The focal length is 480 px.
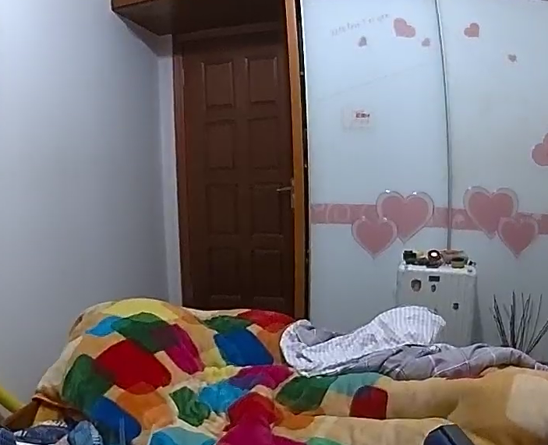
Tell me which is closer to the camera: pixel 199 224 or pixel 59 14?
pixel 59 14

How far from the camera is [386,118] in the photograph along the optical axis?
2317mm

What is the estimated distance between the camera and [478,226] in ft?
7.341

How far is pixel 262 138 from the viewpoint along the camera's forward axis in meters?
3.078

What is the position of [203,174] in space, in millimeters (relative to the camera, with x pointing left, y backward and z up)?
(462, -3194, 326)

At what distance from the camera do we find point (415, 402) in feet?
2.943

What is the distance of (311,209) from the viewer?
2.444 metres

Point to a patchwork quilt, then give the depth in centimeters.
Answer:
(269, 396), 101.3 centimeters

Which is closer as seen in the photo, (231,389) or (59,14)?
(231,389)

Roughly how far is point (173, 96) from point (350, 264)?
1696mm

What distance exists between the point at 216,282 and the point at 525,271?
6.503 ft

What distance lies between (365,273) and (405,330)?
3.995 feet

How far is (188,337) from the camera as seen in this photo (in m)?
1.226

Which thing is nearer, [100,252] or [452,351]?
[452,351]

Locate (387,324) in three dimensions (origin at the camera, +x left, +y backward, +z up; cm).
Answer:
(-30.5, -124.4, -26.4)

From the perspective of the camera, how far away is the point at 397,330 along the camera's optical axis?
1189 mm

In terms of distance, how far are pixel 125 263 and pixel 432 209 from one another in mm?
1717

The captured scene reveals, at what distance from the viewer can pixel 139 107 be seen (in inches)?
113.88
